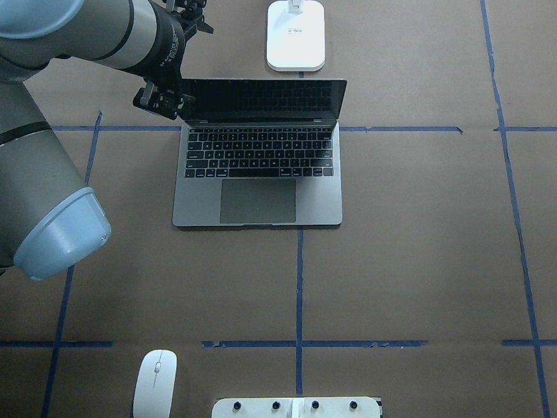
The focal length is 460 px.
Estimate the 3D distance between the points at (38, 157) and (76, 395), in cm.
54.7
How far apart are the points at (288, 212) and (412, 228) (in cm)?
22.7
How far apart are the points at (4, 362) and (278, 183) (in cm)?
53.5
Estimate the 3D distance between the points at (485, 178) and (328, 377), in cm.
46.0
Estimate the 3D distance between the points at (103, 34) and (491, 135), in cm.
74.8
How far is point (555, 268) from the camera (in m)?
0.803
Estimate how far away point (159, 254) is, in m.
0.807
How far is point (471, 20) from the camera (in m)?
0.991
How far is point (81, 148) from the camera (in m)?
0.878
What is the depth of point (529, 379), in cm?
74.0
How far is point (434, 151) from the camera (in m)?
0.886
